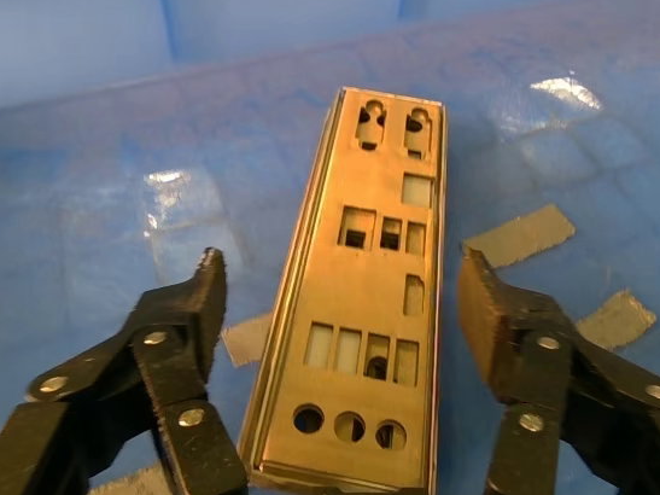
> Tell me which of the spot at (192, 452) and the spot at (396, 39) sits nearer to the lens.
The spot at (192, 452)
> Not the pixel distance, the real one: how far is the spot at (539, 407) from the spot at (50, 237) in cm?
About 18.0 cm
> Estimate the camera's range to the spot at (50, 237). Report lengths in cm.
About 19.7 cm
